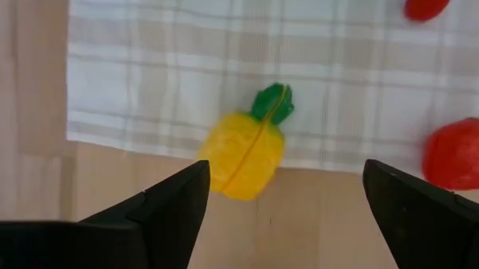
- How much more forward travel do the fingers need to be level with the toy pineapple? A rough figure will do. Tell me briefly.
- 36 mm forward.
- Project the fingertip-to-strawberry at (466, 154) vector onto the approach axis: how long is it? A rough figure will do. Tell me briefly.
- 35 mm.
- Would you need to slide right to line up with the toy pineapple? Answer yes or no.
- no
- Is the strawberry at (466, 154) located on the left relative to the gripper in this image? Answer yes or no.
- no
